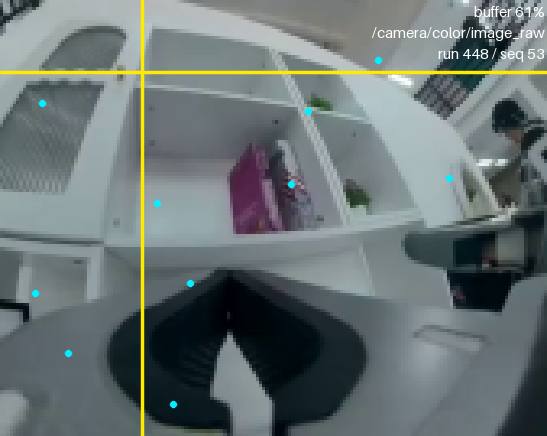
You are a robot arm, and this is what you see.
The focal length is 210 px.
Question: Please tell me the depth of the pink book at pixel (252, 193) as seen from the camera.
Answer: Estimated at 48.2cm.

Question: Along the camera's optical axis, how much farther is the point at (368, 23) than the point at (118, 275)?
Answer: By about 305.1cm.

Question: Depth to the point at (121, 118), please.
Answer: The depth is 25.5cm.

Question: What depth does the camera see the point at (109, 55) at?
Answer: 28.7cm.

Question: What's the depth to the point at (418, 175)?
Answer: 105.1cm.

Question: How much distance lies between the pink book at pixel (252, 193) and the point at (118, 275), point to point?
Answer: ~32.0cm

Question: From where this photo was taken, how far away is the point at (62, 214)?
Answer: It's roughly 18.2cm from the lens.

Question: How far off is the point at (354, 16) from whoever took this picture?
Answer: Its depth is about 322.6cm.

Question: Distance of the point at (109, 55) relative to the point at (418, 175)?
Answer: Looks like 138.0cm.

